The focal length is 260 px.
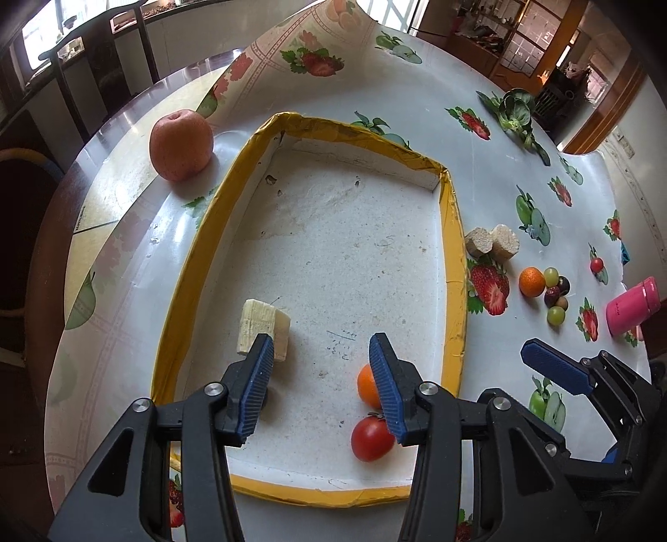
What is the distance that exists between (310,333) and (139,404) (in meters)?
0.132

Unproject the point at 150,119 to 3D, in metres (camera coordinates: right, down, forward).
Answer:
(-0.292, -0.265, 0.309)

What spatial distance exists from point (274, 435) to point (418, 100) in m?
0.422

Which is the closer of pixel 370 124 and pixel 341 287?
pixel 341 287

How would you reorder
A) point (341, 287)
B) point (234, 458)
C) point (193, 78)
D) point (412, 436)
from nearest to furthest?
1. point (412, 436)
2. point (234, 458)
3. point (341, 287)
4. point (193, 78)

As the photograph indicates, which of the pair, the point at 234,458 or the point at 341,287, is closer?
the point at 234,458

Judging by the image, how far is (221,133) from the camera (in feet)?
0.824

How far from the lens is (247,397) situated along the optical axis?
75 mm

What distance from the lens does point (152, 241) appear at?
197 millimetres

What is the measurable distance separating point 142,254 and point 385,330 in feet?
0.718

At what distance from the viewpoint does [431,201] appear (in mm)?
249

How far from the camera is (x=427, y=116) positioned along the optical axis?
0.283m

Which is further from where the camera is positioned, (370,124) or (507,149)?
(507,149)

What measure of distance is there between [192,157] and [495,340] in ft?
1.113

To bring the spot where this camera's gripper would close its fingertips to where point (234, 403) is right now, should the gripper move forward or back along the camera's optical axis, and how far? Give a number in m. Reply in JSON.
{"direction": "back", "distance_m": 0.059}

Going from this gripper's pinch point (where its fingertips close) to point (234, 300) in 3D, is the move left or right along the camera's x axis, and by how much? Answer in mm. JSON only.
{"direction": "left", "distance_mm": 64}

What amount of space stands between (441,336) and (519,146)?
1.373 ft

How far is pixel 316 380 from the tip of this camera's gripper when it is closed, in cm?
5.6

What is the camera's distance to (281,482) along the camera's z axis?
119 mm

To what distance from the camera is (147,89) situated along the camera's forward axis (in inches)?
13.89

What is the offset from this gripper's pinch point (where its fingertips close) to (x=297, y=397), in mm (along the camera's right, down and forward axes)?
(-15, 51, 32)

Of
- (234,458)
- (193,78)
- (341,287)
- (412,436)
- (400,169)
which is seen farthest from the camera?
(193,78)

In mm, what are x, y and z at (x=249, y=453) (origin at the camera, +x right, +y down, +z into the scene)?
(-49, 124, 141)

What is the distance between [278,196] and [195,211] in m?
0.078

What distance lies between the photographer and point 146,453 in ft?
0.147

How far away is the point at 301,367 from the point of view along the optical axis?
0.172m

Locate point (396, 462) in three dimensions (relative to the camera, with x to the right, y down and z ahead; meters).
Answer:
(0.057, 0.141, 0.148)
